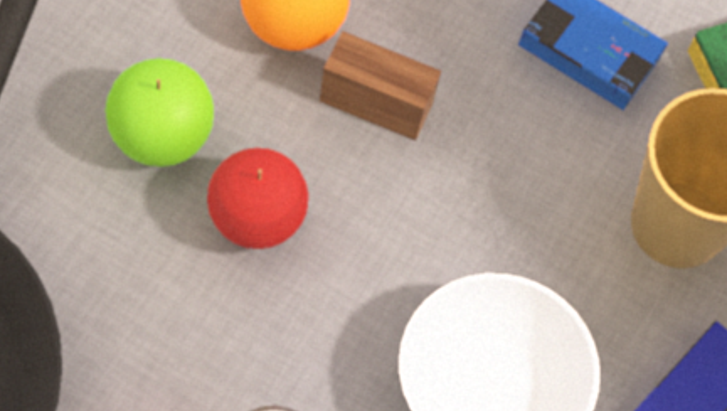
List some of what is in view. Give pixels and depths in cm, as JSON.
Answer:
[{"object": "cup", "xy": [709, 172], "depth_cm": 111.0}, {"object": "block", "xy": [379, 85], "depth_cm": 109.4}]

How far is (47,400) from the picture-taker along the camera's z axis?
3.265ft

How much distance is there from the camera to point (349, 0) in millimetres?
1126

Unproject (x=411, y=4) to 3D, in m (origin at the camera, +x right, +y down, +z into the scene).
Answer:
(0.033, -0.137, 1.174)

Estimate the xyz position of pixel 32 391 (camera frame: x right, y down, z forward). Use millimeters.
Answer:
(-198, 112, 1018)

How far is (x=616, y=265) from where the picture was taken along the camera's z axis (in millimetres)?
1106

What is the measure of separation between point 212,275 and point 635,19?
346 mm

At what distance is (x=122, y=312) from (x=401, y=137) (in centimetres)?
21.9

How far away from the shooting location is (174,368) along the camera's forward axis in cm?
105.0

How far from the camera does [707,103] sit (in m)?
1.05

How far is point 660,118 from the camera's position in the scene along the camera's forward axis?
40.70 inches

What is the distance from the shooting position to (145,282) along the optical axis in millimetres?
1072

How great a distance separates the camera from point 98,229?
1.08 meters
